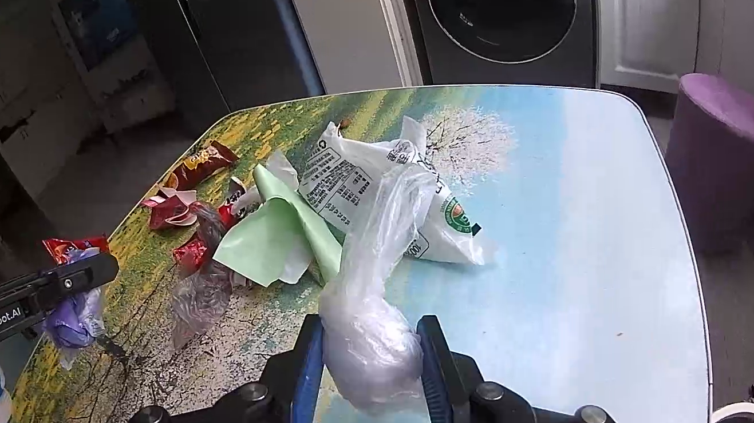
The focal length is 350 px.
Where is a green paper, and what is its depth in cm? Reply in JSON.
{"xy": [256, 246], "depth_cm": 21.1}
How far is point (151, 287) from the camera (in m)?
0.27
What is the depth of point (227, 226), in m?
0.25
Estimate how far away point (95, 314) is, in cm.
15.9
